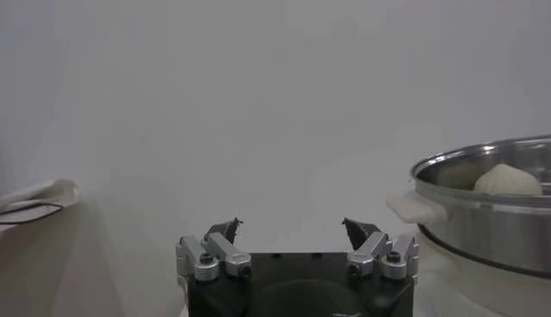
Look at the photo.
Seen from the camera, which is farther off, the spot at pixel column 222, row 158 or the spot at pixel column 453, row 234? the spot at pixel column 222, row 158
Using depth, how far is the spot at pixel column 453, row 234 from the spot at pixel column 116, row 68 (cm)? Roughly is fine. 66 cm
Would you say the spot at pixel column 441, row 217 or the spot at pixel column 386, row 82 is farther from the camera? the spot at pixel column 386, row 82
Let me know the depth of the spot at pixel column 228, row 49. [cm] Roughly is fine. 60 cm
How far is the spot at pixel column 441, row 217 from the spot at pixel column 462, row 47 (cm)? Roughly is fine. 49 cm
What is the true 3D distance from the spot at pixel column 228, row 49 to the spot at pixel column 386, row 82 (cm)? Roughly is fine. 35 cm
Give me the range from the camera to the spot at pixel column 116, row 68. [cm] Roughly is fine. 59 cm
